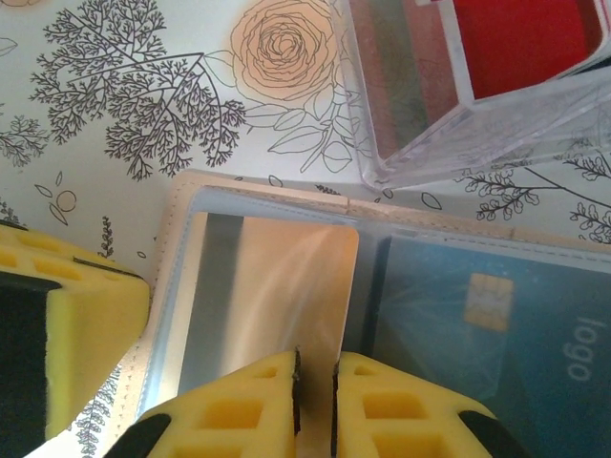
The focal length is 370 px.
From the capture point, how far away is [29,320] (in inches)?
2.79

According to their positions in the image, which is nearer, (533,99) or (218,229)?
(533,99)

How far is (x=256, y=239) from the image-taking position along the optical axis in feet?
0.336

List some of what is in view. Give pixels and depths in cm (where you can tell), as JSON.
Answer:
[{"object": "blue chip card", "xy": [496, 316], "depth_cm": 8.0}, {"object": "shiny gold card", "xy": [278, 277], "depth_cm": 9.7}, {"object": "clear plastic box", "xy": [420, 154]}, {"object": "tan card holder", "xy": [174, 224], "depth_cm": 12.0}]

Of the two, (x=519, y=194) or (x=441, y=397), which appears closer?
(x=441, y=397)

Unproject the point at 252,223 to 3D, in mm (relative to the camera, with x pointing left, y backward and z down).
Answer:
(16, -104, -1)

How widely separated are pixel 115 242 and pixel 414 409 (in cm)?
10.2

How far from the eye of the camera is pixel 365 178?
0.115m

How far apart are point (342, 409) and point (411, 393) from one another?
14 millimetres

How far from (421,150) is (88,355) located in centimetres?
9.2

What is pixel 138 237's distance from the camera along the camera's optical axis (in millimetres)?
121

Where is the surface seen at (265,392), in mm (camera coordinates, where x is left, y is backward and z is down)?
(8, -70, 31)

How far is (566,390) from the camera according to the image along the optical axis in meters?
0.073

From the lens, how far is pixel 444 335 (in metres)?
0.085

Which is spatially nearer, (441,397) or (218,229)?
(441,397)

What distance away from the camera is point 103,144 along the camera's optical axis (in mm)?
126

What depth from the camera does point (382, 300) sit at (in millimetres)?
94
